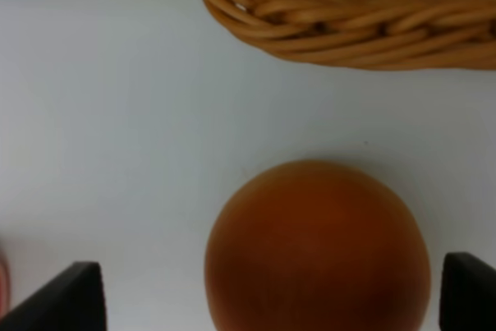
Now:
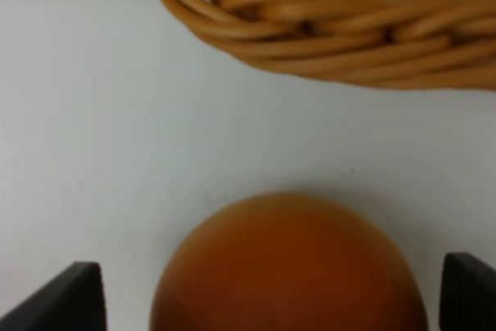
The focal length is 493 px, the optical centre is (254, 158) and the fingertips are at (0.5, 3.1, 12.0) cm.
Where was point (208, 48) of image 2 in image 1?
[245, 46]
